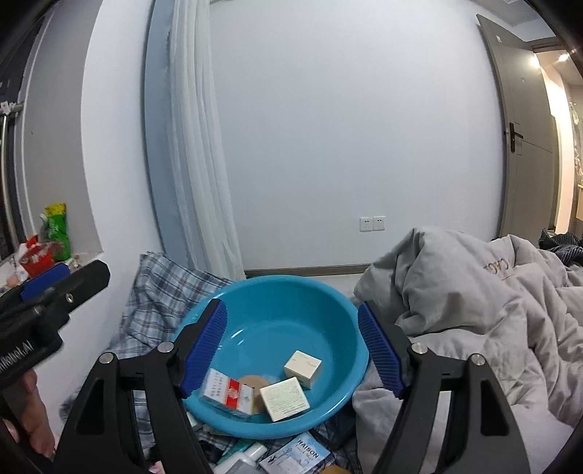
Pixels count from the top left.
From the camera, how far is point (353,93)? Reply in plain English.
Answer:
104.6 centimetres, roughly.
Which is the more faraway one, point (235,348) or point (186,167)? Reply in plain English.
Answer:
Point (186,167) is the more distant one.
does point (316,299) sit closer to the lens than point (427,269) does
(Y/N)
Answer:
N.
Please give distance of point (347,321) from point (235,348). Reply in plain English.
Answer:
Estimated: 23.9 centimetres.
Point (347,321) — depth? Reply in plain English.
Answer:
37.4 centimetres from the camera.
